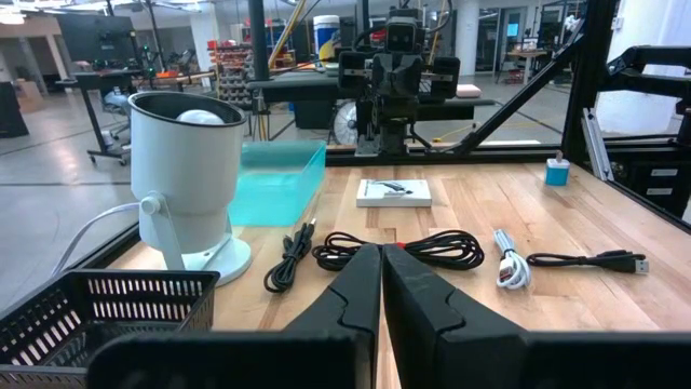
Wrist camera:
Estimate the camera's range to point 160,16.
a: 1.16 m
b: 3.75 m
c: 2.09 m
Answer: b
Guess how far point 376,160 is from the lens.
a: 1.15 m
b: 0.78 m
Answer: b
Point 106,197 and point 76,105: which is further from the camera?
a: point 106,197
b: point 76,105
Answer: b
